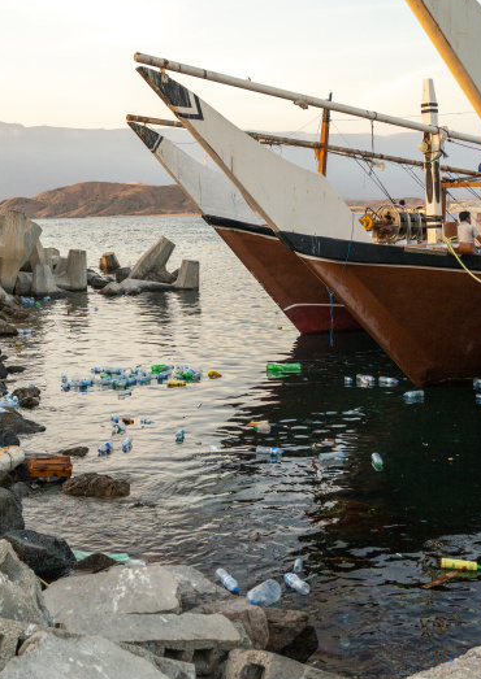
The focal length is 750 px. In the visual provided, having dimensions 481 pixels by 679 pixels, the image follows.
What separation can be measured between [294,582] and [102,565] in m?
1.38

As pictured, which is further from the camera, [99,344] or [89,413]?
[99,344]

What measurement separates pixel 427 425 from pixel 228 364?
15.7 feet

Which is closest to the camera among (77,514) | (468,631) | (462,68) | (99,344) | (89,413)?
(468,631)

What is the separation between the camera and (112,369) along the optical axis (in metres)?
12.6

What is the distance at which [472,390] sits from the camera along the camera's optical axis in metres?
11.9

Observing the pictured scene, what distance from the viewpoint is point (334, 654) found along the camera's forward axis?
4.55 meters

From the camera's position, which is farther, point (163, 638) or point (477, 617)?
point (477, 617)

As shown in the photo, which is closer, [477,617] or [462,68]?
[477,617]

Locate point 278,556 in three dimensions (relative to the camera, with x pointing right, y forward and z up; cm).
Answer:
(30, 590, -168)

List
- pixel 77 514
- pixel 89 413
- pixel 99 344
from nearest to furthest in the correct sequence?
pixel 77 514 < pixel 89 413 < pixel 99 344

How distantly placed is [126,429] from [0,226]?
16043 mm

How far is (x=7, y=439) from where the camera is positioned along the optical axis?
321 inches

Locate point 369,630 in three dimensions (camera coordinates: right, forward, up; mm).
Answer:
(813, 4824, -1832)

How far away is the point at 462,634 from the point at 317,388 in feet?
23.8

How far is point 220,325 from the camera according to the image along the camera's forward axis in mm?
18792

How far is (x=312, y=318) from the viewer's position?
17.3 m

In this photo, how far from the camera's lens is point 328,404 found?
10957mm

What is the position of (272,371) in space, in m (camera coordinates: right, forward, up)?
(0.55, 13.04, -0.56)

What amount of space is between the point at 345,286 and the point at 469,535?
589 cm

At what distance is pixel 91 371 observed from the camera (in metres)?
12.6

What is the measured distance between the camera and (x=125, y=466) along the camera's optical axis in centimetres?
798

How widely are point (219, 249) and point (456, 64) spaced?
5837cm
